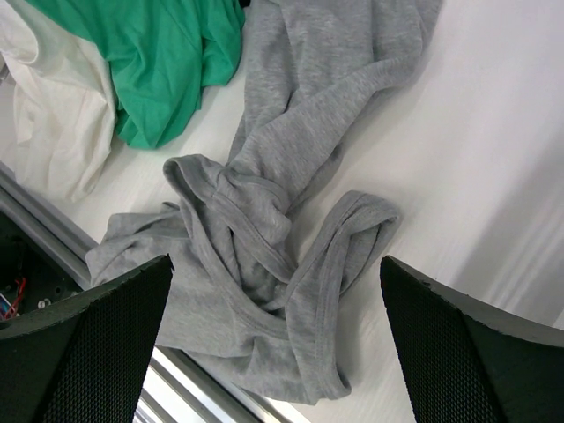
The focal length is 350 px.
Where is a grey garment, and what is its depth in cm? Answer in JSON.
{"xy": [251, 313], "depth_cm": 25.7}
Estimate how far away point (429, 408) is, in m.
0.102
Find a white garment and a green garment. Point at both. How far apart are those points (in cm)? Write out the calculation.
White garment: at (63, 97), depth ≈ 34.4 cm
Green garment: at (169, 48), depth ≈ 32.1 cm
Difference in the image plane ≈ 12.0 cm
Depth difference = 34.4 − 32.1 = 2.3 cm
Distance = √(difference in the image plane² + depth difference²) = √(12.0² + 2.3²) = 12.2 cm
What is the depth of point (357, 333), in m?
0.267
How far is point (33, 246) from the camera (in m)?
0.404
